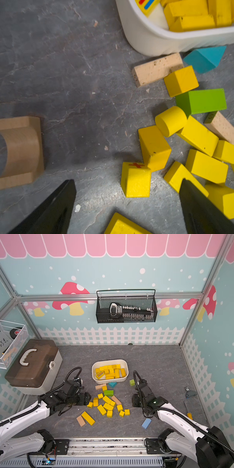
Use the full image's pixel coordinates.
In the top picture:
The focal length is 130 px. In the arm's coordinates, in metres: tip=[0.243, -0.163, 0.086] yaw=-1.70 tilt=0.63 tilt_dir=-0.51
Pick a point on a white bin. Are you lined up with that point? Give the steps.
White bin: pixel (150, 40)
Where the gripper would land if it went straight down: (110, 162)
Offset right in the picture ≈ 0.036 m
Offset up in the picture ≈ 0.132 m
Picture right, in the arm's axes = (cos(yaw), sin(yaw)) = (cos(-1.70), sin(-1.70)) = (-0.129, -0.992)
Picture up, in the arm's axes = (-sin(yaw), cos(yaw)) = (0.992, -0.129)
Move = offset right × picture right + offset up × picture up = 0.036 × (-0.129, -0.992) + 0.132 × (0.992, -0.129) = (0.126, -0.053) m
New position = tip + move = (0.243, -0.163) + (0.126, -0.053) = (0.369, -0.216) m
Distance to move = √(0.126² + (-0.053)²) = 0.137 m
Lined up (within 0.02 m)? 0.137 ≥ 0.02, so no
